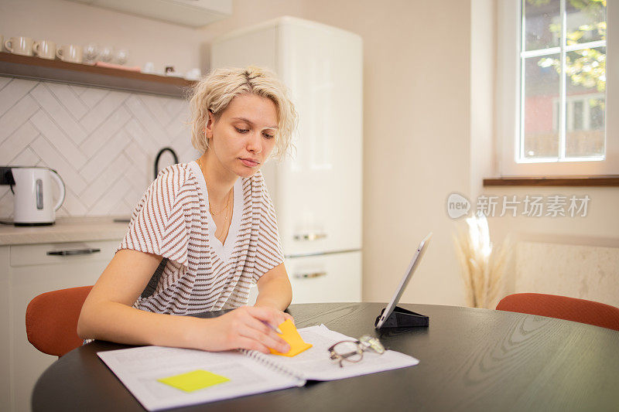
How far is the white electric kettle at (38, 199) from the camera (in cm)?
242.0
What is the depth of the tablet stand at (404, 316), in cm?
118.8
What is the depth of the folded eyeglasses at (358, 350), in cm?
92.7
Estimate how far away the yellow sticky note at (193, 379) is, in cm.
80.8
